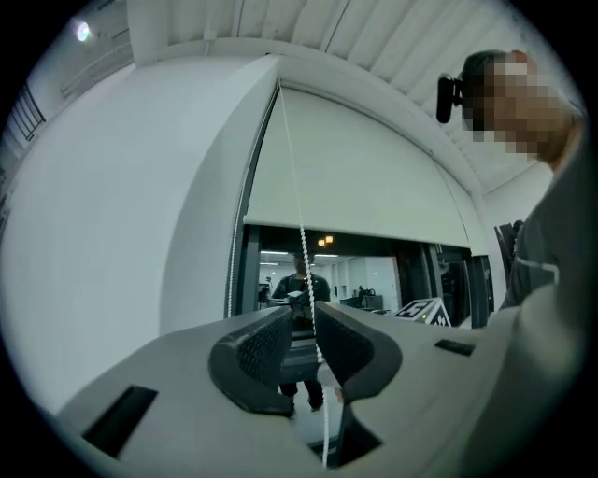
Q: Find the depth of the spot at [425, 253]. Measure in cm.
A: ~59.2 centimeters
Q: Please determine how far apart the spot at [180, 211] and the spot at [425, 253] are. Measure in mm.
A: ~917 millimeters
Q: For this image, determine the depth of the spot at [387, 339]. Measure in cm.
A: ~4.9 centimeters
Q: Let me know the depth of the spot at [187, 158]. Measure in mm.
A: ~118 millimeters
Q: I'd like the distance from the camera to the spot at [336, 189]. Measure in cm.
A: ~43.5 centimeters
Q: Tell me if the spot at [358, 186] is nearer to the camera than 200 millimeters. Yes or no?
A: no
